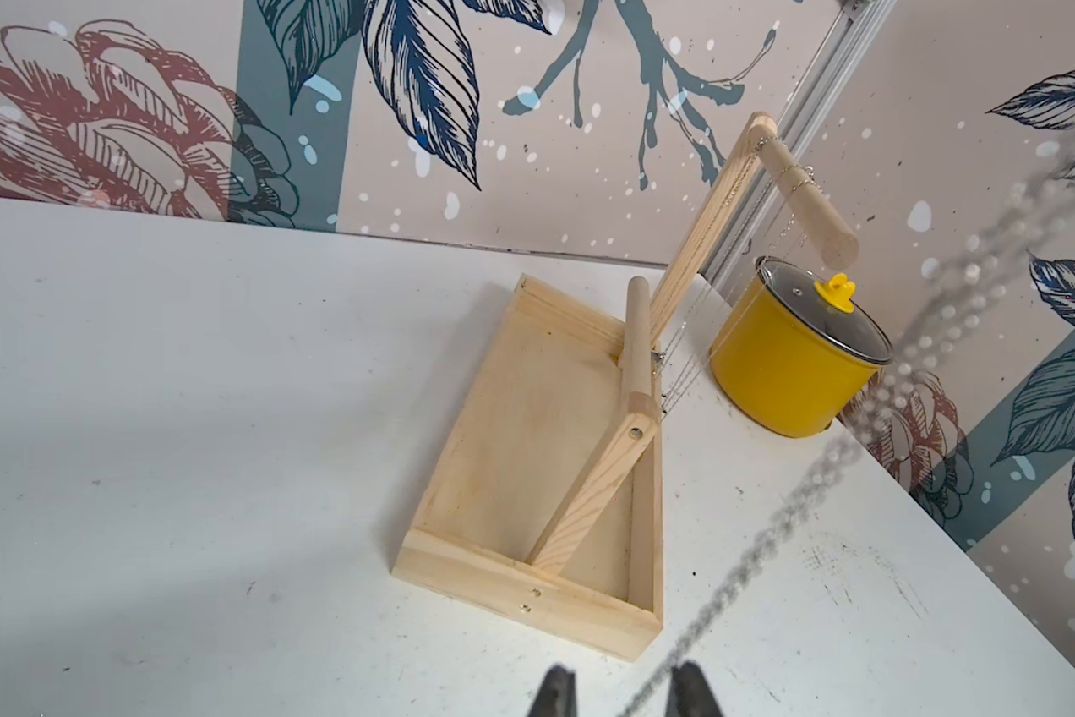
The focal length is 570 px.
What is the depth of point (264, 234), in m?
0.469
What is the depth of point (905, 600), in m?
0.512
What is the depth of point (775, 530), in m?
0.500
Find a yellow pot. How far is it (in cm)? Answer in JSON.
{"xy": [801, 347], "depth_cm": 56.0}
